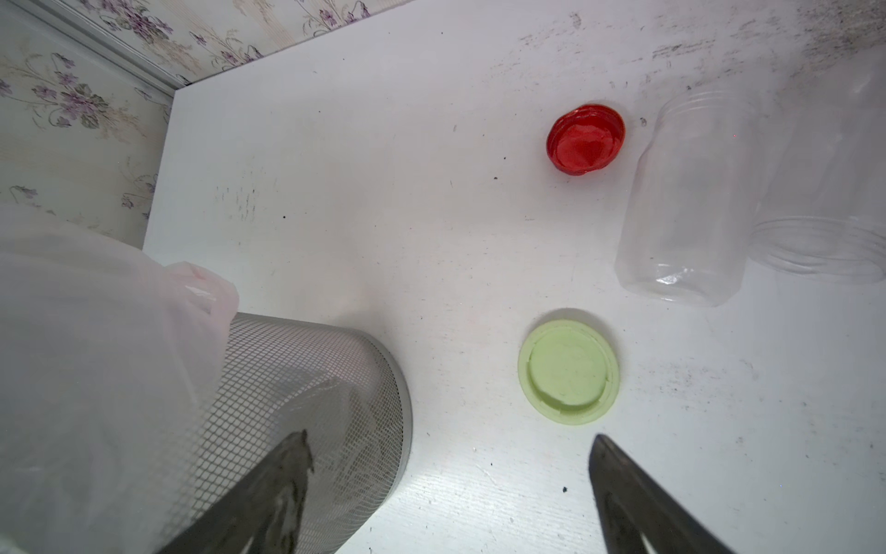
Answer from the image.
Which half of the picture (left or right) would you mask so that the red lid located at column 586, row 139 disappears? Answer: right
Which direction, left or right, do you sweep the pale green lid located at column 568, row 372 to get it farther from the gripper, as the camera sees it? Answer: right
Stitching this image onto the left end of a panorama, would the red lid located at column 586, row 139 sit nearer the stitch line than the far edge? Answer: yes
